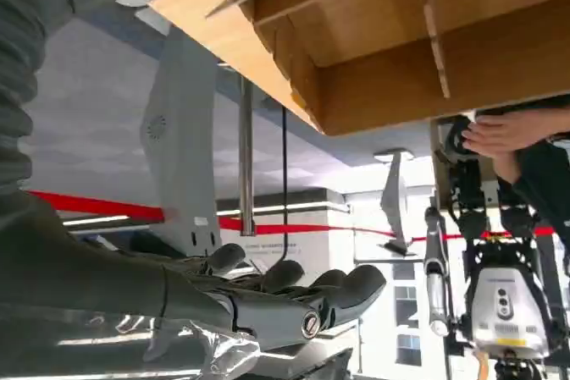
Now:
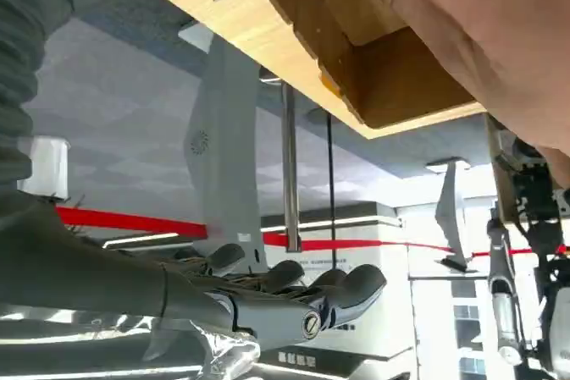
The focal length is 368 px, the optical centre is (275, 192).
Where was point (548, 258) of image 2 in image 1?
[474, 242]
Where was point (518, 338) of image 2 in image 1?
[446, 313]
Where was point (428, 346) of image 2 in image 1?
[370, 325]
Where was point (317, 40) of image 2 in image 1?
[289, 63]
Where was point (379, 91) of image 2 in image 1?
[337, 107]
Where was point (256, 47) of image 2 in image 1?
[227, 53]
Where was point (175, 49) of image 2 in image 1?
[130, 27]
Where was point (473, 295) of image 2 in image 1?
[412, 277]
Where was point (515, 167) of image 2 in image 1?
[451, 160]
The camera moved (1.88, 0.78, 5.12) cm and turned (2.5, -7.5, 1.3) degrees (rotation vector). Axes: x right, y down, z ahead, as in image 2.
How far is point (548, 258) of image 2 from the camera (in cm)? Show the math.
Same point in image 1: (474, 242)
Lens distortion: small
Without the rotation = (474, 242) rotated by (-2.5, 7.5, -1.3) degrees = (545, 258)
Disparity in x = 545 - 548 = -3 px, too small to triangulate
Depth by eye ≈ 162.0 cm
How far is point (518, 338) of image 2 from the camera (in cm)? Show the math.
Same point in image 1: (446, 313)
Lens distortion: small
Without the rotation = (446, 313) rotated by (-2.5, 7.5, -1.3) degrees = (515, 336)
Disparity in x = 515 - 518 = -3 px, too small to triangulate
Depth by eye ≈ 156.2 cm
